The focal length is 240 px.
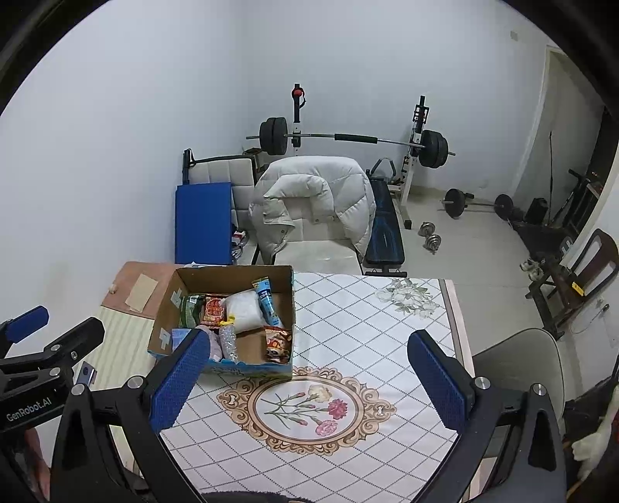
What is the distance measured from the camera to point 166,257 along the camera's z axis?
998mm

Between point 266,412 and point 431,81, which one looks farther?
point 431,81

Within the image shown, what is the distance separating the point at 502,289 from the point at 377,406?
5.590ft

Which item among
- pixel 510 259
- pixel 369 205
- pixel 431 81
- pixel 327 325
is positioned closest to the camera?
pixel 327 325

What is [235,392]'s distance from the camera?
45.7 centimetres

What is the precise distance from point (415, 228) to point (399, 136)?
83.7 cm

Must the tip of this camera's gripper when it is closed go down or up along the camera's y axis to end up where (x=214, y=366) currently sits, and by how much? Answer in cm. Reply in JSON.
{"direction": "down", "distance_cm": 17.5}

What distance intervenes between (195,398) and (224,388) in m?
0.080

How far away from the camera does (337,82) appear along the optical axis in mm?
1498

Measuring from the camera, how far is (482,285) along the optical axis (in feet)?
4.768

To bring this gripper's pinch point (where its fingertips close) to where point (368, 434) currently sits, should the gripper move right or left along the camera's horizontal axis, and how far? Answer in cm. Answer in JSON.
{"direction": "right", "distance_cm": 12.4}

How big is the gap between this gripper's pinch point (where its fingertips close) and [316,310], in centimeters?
48.1

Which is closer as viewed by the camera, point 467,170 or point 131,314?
point 131,314

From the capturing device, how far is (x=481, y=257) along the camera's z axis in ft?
5.392

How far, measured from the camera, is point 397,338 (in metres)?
0.540

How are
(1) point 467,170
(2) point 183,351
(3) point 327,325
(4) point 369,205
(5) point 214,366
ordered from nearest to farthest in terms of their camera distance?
(2) point 183,351 → (5) point 214,366 → (3) point 327,325 → (4) point 369,205 → (1) point 467,170

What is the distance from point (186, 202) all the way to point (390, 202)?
58.96 inches

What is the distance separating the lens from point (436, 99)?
145.8 centimetres

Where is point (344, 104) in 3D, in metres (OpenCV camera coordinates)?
(0.297, -1.302, 1.637)

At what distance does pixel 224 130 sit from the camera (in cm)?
139.2

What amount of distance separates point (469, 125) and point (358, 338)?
223.1 cm

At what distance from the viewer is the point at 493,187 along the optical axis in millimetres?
1978

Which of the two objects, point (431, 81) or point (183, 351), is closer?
point (183, 351)

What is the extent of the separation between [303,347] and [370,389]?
7.24 inches

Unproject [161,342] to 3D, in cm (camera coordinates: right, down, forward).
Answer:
(-35.0, 19.1, 46.3)

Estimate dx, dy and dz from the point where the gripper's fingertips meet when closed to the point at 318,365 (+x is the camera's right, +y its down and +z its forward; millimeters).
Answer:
(20, 197, 375)

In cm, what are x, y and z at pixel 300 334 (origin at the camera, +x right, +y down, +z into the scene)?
(-2.0, 17.5, 55.5)
